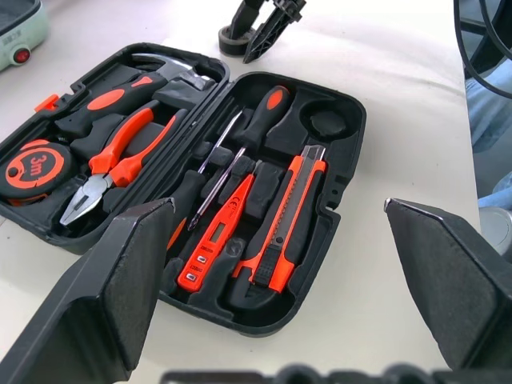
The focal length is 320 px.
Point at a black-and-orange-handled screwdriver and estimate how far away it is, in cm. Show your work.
Pixel: (273, 254)
Opposite edges: (265, 219), (305, 240)
Apparent size = √((305 − 265)² + (240 − 219)²) = 45 px
Actual size ≈ 3.4 cm
Depth = focal length × actual size ÷ apparent size = 320 × 3.4 ÷ 45 = 24.2 cm
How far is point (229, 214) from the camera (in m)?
0.242
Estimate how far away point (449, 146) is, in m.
0.308
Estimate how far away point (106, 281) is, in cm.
6.0
